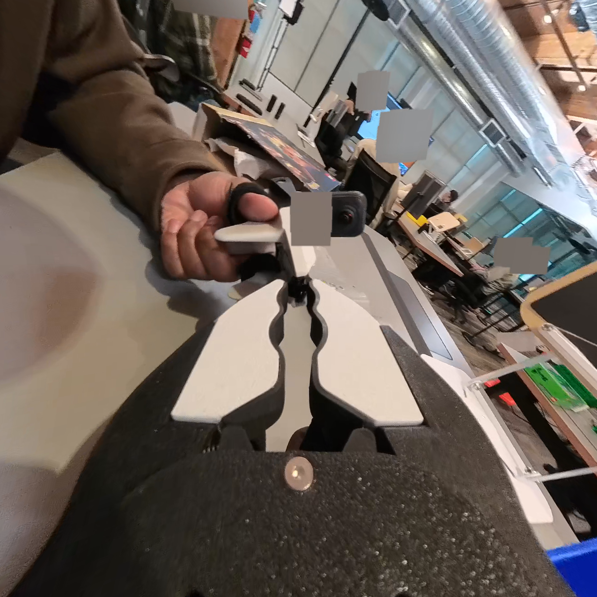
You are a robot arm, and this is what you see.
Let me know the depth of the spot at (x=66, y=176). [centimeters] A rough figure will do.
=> I'd say 26 cm.
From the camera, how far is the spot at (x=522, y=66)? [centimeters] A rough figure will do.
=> That's 356 cm.
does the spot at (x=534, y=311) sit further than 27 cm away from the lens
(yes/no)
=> yes
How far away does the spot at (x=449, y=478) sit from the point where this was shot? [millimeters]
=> It's 53 mm away.
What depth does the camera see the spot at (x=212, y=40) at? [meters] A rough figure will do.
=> Close to 2.12 m.
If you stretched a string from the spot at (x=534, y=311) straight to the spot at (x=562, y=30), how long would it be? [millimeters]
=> Around 5061 mm, point to point.
